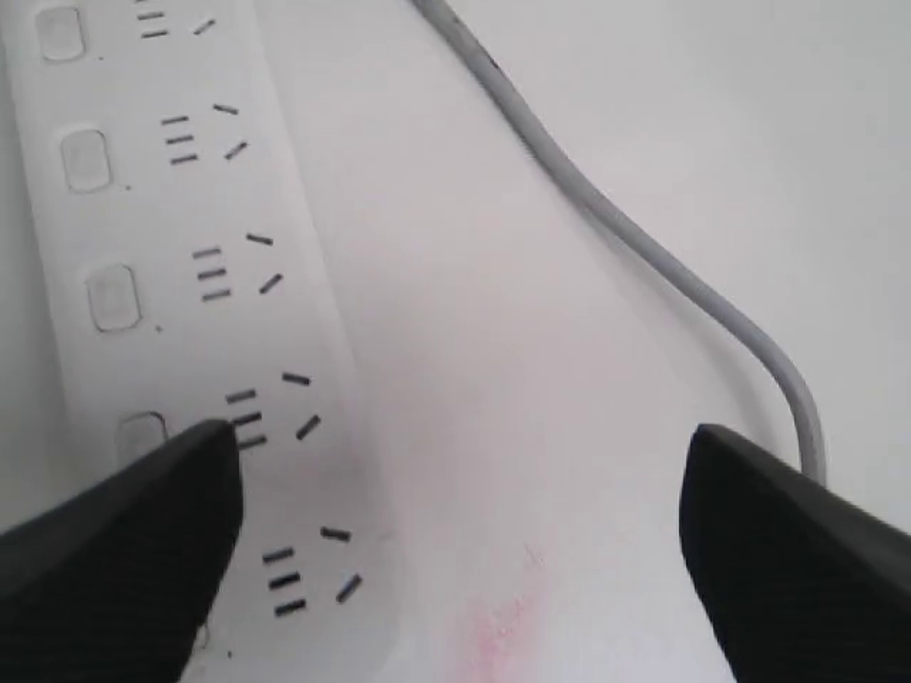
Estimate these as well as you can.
Question: Hey, is the power strip within 20 centimetres of your fingertips right now? (Y/N)
Answer: Y

